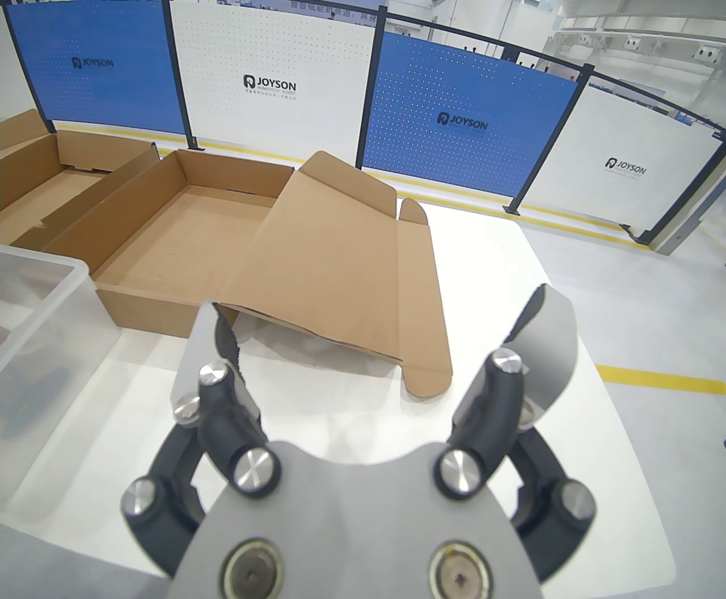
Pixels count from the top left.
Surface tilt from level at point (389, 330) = 23°
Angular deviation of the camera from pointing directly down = 41°
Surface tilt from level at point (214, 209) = 1°
